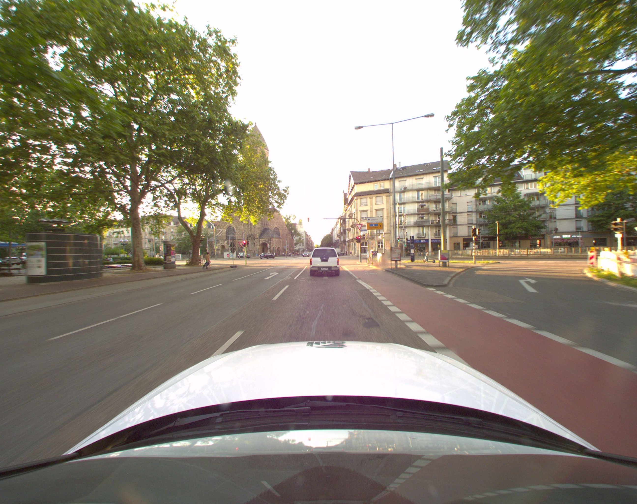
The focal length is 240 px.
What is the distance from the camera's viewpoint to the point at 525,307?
6061 millimetres

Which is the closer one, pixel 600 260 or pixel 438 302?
pixel 438 302

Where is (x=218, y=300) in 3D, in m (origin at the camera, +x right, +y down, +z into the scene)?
(-3.36, 1.57, 7.65)

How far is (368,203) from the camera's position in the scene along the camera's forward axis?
59419 millimetres

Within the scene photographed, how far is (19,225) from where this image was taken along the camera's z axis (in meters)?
47.3

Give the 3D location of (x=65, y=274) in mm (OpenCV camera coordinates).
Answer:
(-14236, 1298, 13192)

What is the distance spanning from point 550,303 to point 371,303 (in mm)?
4831

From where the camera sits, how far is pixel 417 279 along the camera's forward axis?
1094cm

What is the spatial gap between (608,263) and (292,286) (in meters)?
17.8

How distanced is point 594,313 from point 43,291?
66.6 ft

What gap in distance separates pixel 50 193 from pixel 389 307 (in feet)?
101

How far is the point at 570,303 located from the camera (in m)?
6.51

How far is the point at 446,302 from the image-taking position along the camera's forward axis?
22.2ft

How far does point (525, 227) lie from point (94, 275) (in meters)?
58.7

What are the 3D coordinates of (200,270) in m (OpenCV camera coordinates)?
(-11.29, 1.84, 22.06)

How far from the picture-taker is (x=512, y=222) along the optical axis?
4687cm

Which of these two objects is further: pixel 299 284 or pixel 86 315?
pixel 299 284

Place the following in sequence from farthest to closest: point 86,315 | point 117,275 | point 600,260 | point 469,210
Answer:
point 469,210 > point 117,275 > point 600,260 > point 86,315

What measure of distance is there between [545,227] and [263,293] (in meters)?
57.9

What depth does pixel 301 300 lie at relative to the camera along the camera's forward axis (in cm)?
748

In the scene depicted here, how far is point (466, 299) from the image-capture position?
721 centimetres

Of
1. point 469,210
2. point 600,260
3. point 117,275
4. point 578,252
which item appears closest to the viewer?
point 600,260

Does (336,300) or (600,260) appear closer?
(336,300)
